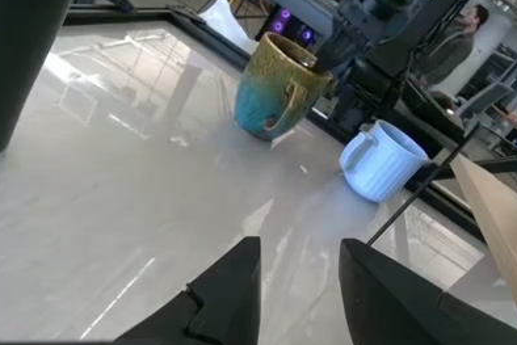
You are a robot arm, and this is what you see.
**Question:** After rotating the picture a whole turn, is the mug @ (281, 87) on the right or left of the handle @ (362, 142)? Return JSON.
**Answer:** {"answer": "left"}

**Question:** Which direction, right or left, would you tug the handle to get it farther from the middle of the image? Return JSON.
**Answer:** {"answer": "right"}

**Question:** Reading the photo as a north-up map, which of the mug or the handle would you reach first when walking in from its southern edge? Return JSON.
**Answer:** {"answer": "the handle"}

